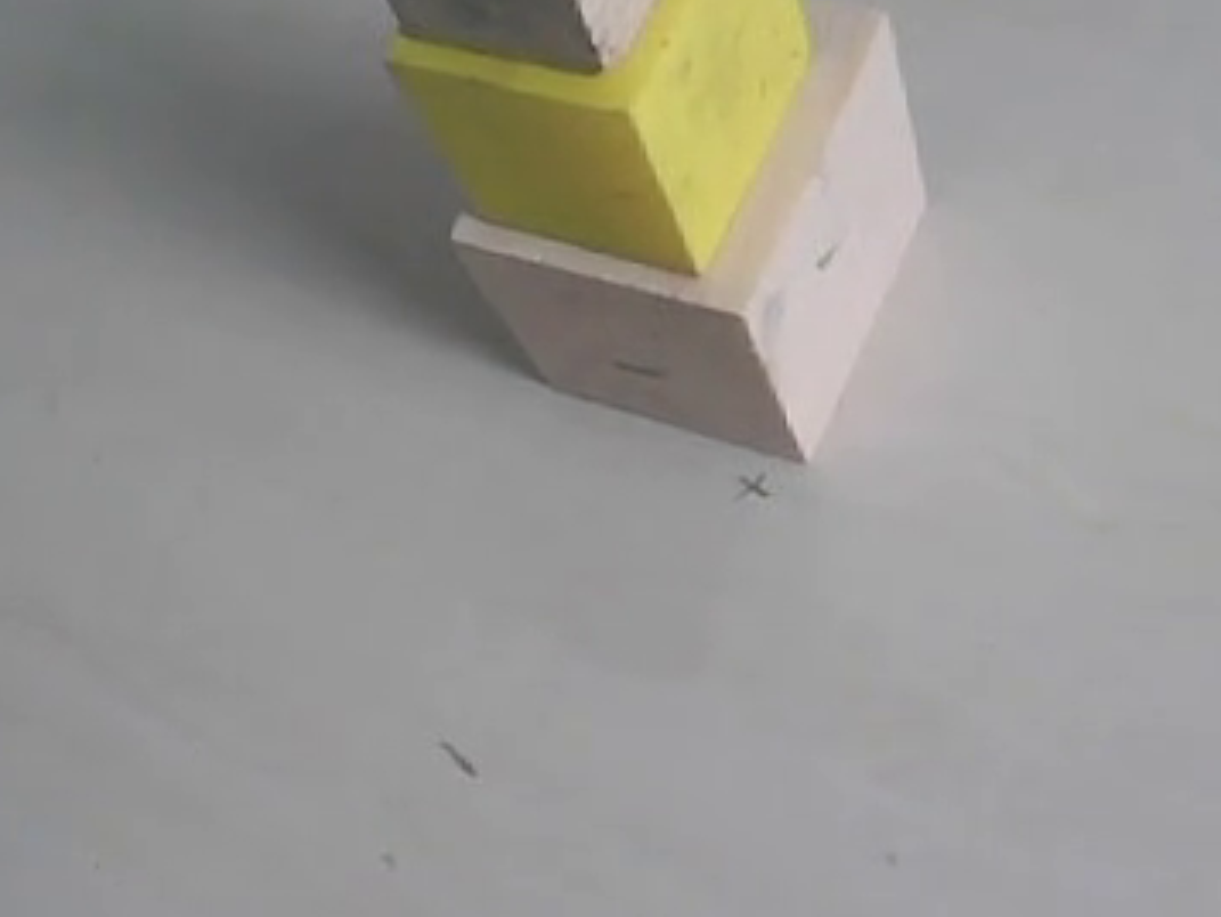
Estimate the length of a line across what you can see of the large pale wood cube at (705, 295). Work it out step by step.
Actual size ≈ 10.8 cm
Edges: (556, 384), (918, 169)
Size in the image = √((918 − 556)² + (384 − 169)²) = 421 px
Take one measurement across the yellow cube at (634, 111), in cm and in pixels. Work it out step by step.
Actual size ≈ 8.2 cm
Edges: (470, 191), (809, 27)
Size in the image = √((809 − 470)² + (191 − 27)²) = 377 px
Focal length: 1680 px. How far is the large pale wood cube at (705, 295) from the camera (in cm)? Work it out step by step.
Distance from the camera = focal length × actual size / size in the image = 1680 × 10.8 / 421 = 43.1 cm
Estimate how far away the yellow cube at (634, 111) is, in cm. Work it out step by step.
Distance from the camera = focal length × actual size / size in the image = 1680 × 8.2 / 377 = 36.5 cm
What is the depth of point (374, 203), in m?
0.525
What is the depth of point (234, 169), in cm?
55.1
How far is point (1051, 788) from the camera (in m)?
0.393
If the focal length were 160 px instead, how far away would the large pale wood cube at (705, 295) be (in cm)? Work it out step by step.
Distance from the camera = focal length × actual size / size in the image = 160 × 10.8 / 421 = 4.1 cm
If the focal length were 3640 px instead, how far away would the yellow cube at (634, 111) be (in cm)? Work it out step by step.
Distance from the camera = focal length × actual size / size in the image = 3640 × 8.2 / 377 = 79.2 cm
